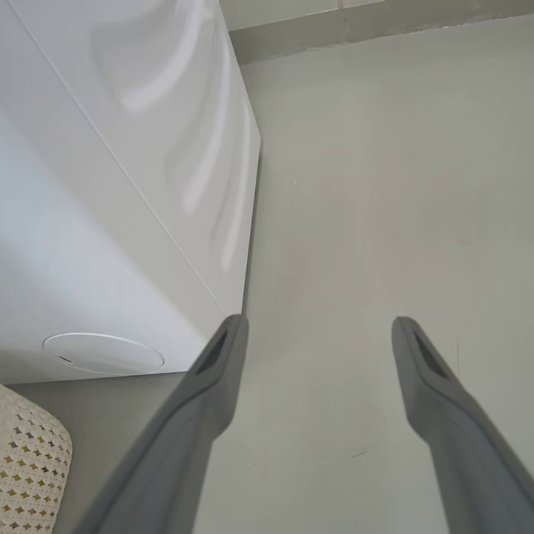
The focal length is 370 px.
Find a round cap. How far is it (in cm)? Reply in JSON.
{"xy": [102, 354], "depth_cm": 32.9}
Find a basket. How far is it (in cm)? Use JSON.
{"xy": [27, 446], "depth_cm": 30.9}
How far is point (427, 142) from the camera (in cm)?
55.1
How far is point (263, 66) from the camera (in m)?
0.807
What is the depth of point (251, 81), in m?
0.769
